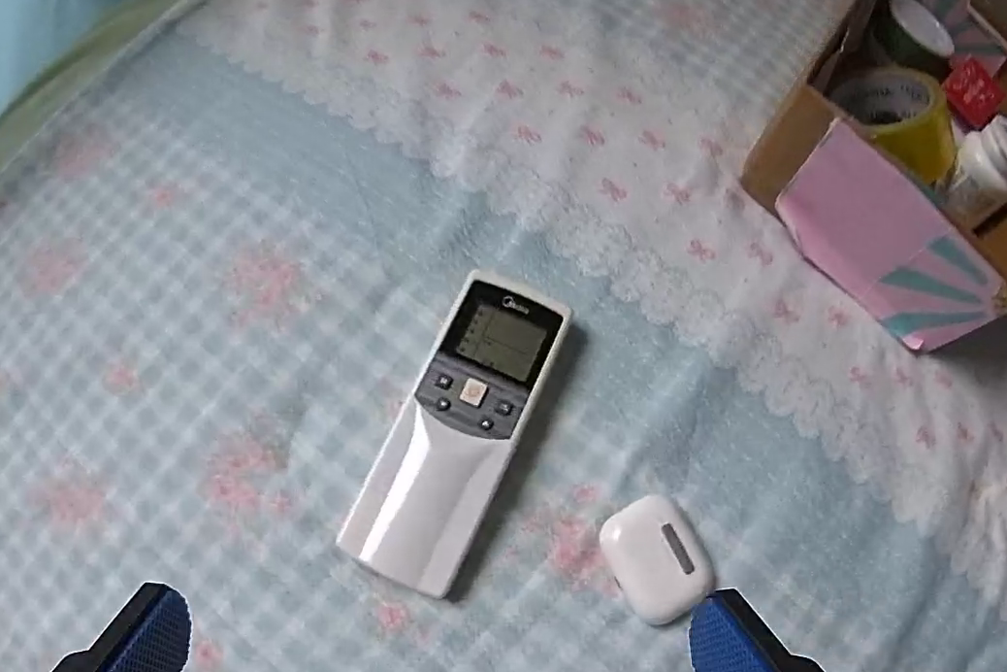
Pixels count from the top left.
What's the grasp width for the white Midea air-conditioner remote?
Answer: 2.2 inches.
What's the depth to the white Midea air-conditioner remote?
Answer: 10.7 inches.
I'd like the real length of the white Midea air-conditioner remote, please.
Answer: 6.1 inches.
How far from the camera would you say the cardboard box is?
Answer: 9.9 inches.
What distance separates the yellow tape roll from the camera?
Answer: 10.4 inches.
